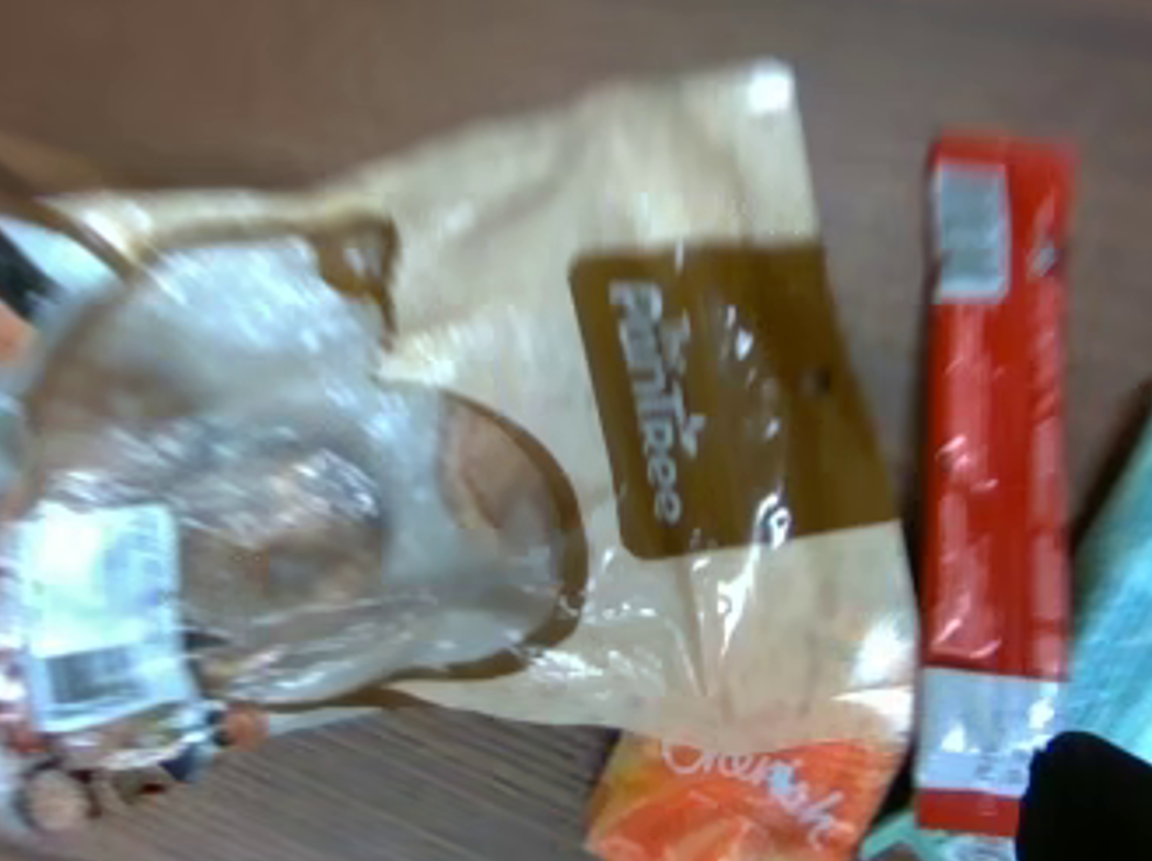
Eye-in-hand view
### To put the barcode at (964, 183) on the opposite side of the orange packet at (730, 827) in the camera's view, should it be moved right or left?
Left

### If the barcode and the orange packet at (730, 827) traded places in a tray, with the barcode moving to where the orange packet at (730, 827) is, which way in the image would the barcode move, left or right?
Left

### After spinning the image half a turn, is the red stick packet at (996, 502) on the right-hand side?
No

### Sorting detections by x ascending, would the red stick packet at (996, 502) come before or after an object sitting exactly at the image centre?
After

